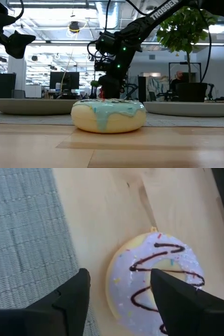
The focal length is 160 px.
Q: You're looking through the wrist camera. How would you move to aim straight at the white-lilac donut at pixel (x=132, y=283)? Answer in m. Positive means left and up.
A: [-0.009, -0.010]
